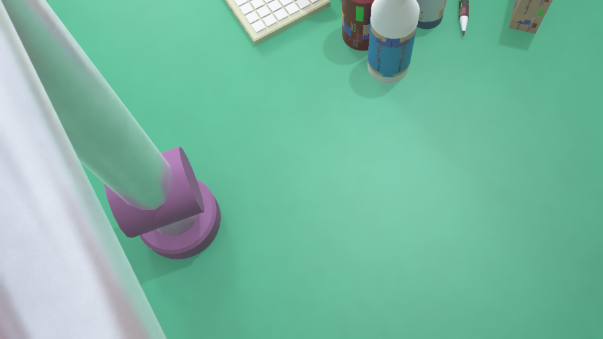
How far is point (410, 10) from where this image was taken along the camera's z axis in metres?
0.65

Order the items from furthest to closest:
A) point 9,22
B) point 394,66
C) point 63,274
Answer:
point 394,66 → point 9,22 → point 63,274

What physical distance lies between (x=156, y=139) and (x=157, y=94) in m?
0.07

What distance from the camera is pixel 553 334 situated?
0.63 m

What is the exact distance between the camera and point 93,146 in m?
0.44

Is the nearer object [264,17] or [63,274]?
[63,274]

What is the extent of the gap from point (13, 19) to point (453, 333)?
0.55m

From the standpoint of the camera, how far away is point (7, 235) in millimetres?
212

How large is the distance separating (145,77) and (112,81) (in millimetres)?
49

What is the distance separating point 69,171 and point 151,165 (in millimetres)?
291

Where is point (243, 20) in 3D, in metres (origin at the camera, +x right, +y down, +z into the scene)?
(-0.086, -0.221, 0.817)

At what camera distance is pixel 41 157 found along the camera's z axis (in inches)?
8.80

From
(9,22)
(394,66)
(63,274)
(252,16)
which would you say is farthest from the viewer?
(252,16)

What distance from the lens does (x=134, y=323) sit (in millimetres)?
231

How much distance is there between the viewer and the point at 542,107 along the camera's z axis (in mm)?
741

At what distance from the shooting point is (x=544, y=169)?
27.86 inches

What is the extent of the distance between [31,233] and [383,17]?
20.86 inches

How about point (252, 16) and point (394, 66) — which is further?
point (252, 16)

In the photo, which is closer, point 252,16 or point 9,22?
point 9,22

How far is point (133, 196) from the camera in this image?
542 mm

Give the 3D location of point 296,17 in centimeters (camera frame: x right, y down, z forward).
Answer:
(-0.7, -22.3, 81.2)

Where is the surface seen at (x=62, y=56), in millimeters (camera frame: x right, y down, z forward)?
(-153, -73, 354)

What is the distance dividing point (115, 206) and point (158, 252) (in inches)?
4.67
